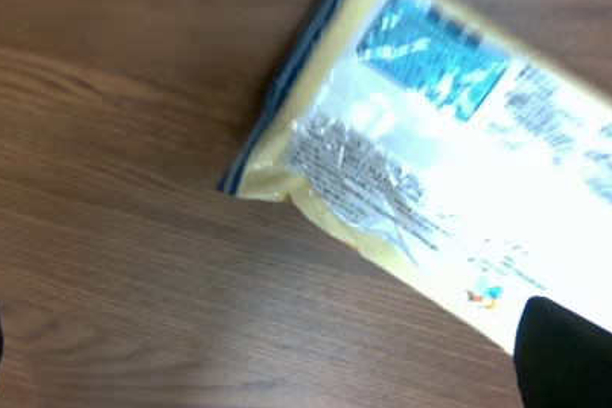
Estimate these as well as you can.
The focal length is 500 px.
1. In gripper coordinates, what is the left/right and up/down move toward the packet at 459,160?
right: 0.095 metres / down: 0.031 metres
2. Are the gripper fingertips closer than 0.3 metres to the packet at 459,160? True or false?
true
